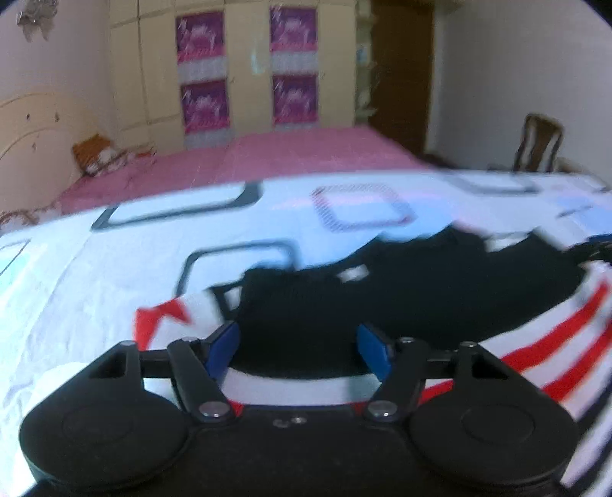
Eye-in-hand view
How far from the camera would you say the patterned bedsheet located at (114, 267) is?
24.1 cm
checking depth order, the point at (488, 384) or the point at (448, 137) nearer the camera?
the point at (488, 384)
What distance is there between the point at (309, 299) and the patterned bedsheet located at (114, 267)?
19.8 cm
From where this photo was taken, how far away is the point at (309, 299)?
19.7 cm
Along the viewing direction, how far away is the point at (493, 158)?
208.4 cm
